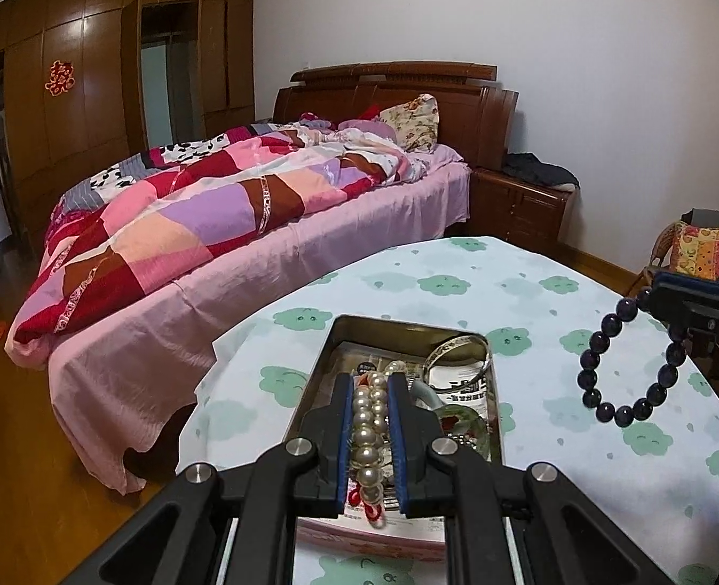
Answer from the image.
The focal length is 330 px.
If I'm looking through this camera, how far away is pixel (608, 204)? Tell me briefly.

1.45 meters or so.

What's farther from the viewpoint: pixel (510, 64) or pixel (493, 242)? Tell me briefly.

Pixel (510, 64).

Depth estimate for pixel (261, 248), please. Tell me briefly.

0.88 meters.

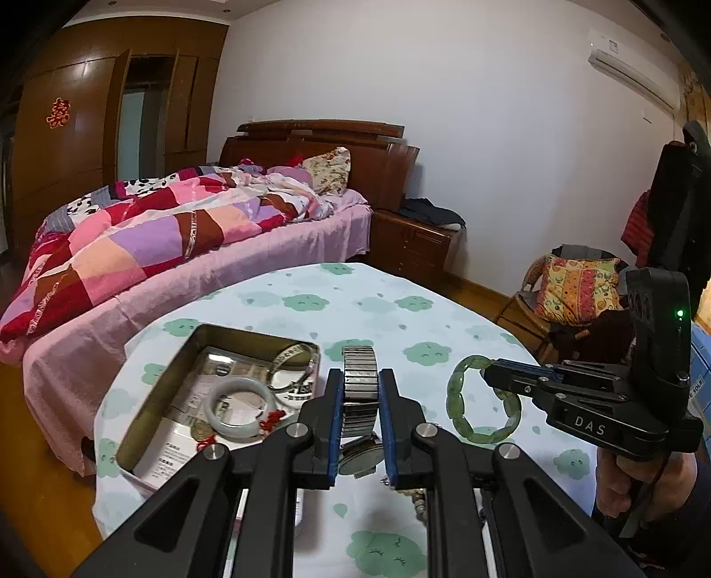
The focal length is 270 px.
If I'm looking through this camera, how far away is pixel (468, 89)? Tell me briefly.

1.34 meters or so.

What's farther from the viewpoint: pixel (427, 186) or pixel (410, 312)? Tell me briefly.

Pixel (427, 186).

Depth estimate for pixel (389, 242), please. Tell me briefly.

1.71 meters.

